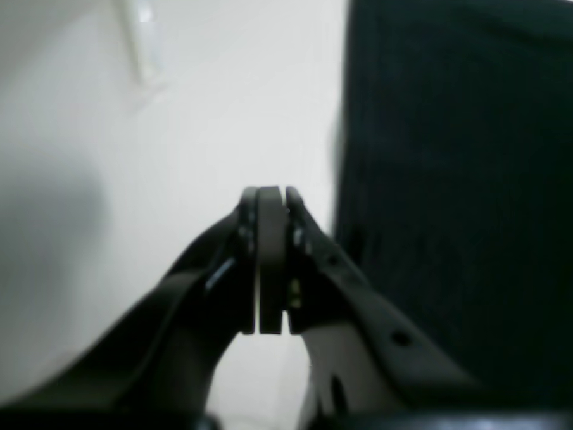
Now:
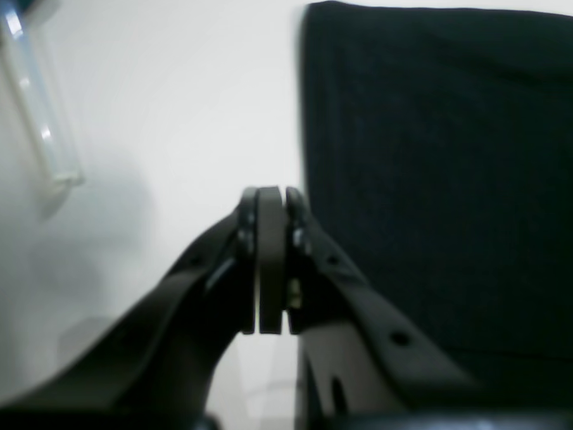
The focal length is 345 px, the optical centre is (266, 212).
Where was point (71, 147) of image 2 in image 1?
[161, 66]
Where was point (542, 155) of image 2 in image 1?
[540, 101]
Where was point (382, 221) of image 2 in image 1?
[407, 139]
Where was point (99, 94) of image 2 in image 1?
[187, 29]
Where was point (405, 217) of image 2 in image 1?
[426, 138]
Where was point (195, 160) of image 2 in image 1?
[261, 83]
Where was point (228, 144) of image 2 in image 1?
[288, 73]
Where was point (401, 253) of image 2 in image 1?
[421, 165]
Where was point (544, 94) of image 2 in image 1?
[545, 55]
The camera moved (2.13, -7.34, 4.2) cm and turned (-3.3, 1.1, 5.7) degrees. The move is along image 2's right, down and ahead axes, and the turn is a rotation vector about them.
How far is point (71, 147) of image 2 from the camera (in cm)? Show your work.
Match in image 1: (161, 66)
Lens distortion: small
Corrected for the turn = (161, 66) rotated by (3.3, -1.1, -5.7) degrees = (135, 53)
Parallax in y = 53 - 147 = -94 px
Pixels from centre = 53 - 212 = -159 px
Depth = (focal length * move down - pixels from centre * move ahead) / parallax = (345 * (-7.34) - (-159) * 4.2) / (-94) = (-2532.3 - (-667.8)) / (-94) = -1864.5 / (-94) = 19.8 cm
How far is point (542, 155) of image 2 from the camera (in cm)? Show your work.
Match in image 1: (540, 101)
Lens distortion: small
Corrected for the turn = (540, 101) rotated by (3.3, -1.1, -5.7) degrees = (522, 54)
Parallax in y = 54 - 155 = -101 px
Pixels from centre = 54 - 212 = -158 px
Depth = (focal length * move down - pixels from centre * move ahead) / parallax = (345 * (-7.34) - (-158) * 4.2) / (-101) = (-2532.3 - (-663.6)) / (-101) = -1868.7 / (-101) = 18.5 cm
